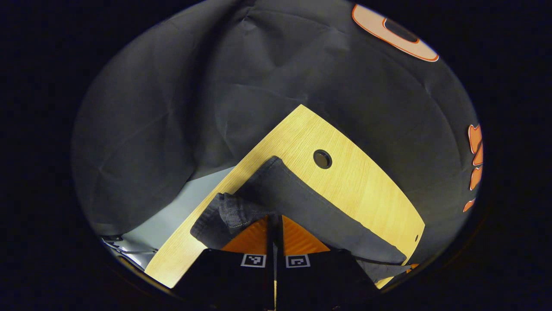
What distance is the surface at (257, 243) from the camera at in mm? Answer in JSON.
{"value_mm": 87}
What depth would a depth sensor at the camera report for the surface at (258, 159) in mm? Answer in JSON.
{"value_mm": 281}
How far is it from the surface at (318, 218) over to the surface at (189, 240) in mm? Answer in JSON.
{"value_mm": 266}
Does the surface at (175, 182) lie farther from the camera than the surface at (318, 218)? Answer in JSON.
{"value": true}
Can you measure the surface at (330, 223) to the surface at (258, 159) in mm? Answer in JSON.
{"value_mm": 231}
Does the surface at (180, 173) or the surface at (189, 240) sit farther from the camera? Answer in JSON.
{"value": "surface at (180, 173)"}
What's the range from the camera to the surface at (330, 223) in mm? Answer in JSON.
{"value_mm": 263}
